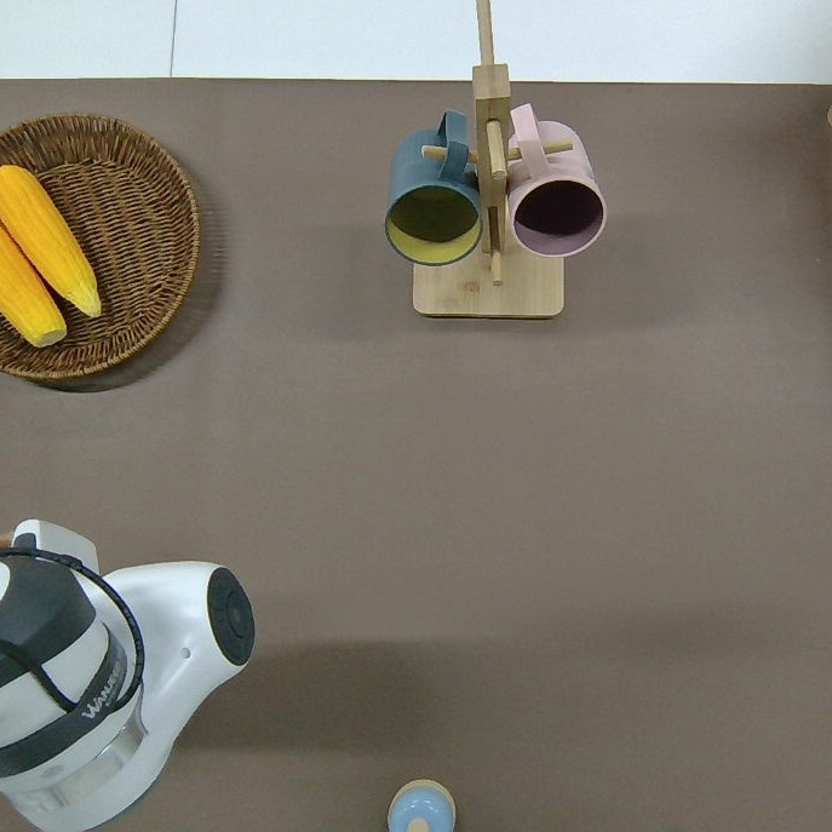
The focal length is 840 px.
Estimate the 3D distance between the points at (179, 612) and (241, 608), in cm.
4.9
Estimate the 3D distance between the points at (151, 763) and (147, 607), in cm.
9.6
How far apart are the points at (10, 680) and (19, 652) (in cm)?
1.5
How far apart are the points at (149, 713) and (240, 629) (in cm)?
7.8
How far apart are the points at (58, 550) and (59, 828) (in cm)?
21.0
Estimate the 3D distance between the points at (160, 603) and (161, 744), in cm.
8.7
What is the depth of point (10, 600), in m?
0.450
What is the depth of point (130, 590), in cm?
56.5
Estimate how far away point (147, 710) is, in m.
0.514
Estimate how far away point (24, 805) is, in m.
0.483
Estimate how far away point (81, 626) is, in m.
0.478
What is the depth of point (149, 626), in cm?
54.9
